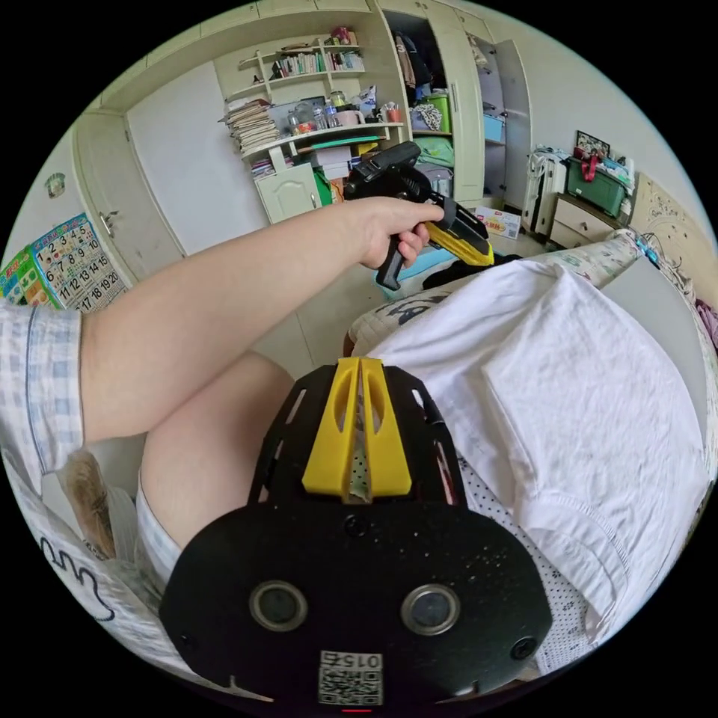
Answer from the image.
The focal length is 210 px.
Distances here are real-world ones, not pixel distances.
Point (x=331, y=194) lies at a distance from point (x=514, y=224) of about 160 centimeters.
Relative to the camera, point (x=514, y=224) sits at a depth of 123 centimeters.
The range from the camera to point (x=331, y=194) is 152 centimeters.
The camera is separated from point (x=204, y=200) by 137 centimeters.
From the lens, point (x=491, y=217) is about 131 centimeters away.
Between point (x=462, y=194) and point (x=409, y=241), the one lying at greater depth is point (x=462, y=194).
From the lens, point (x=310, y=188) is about 127 centimeters away.
